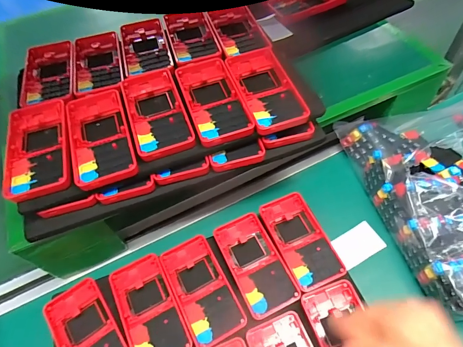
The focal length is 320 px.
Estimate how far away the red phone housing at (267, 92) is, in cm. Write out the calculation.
Edges: (251, 53), (287, 129)
Physical size ≈ 10.0 cm
Size in pixels = sqrt((287 - 251)^2 + (129 - 53)^2) = 84 px
Depth = focal length * physical size / size in pixels = 320 * 10.0 / 84 = 38.1 cm
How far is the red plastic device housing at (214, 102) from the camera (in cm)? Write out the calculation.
Edges: (200, 61), (231, 141)
Physical size ≈ 10.1 cm
Size in pixels = sqrt((231 - 200)^2 + (141 - 61)^2) = 86 px
Depth = focal length * physical size / size in pixels = 320 * 10.1 / 86 = 37.6 cm
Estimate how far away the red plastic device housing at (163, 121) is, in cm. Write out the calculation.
Edges: (145, 73), (169, 155)
Physical size ≈ 9.9 cm
Size in pixels = sqrt((169 - 145)^2 + (155 - 73)^2) = 85 px
Depth = focal length * physical size / size in pixels = 320 * 9.9 / 85 = 37.3 cm
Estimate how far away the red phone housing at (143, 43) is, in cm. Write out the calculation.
Edges: (138, 21), (149, 72)
Physical size ≈ 7.2 cm
Size in pixels = sqrt((149 - 138)^2 + (72 - 21)^2) = 52 px
Depth = focal length * physical size / size in pixels = 320 * 7.2 / 52 = 44.3 cm
